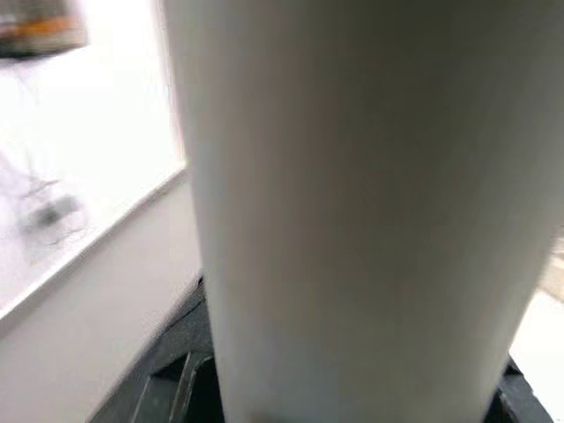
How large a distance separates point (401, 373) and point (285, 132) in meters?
0.039

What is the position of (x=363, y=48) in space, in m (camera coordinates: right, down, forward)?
(0.008, -0.016, 0.036)

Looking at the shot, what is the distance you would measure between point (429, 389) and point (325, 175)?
38 mm

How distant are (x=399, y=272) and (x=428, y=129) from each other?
18 mm

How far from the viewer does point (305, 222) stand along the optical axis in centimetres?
4.4

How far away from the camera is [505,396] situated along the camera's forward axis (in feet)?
0.201

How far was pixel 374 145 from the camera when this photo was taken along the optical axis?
3.9cm

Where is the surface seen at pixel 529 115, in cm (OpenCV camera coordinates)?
(2.6, -1.0, 3.8)

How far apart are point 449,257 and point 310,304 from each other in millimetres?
19

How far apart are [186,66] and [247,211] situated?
0.063ft

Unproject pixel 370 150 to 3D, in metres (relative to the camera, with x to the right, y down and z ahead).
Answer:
(0.010, -0.006, 0.039)

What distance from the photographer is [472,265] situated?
0.044m

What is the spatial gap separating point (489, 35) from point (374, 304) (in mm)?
33

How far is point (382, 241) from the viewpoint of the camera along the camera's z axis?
4.3cm

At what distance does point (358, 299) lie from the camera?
46 mm

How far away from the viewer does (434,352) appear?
0.050 metres

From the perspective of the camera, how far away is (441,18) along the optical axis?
0.111 ft

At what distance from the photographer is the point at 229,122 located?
43 mm
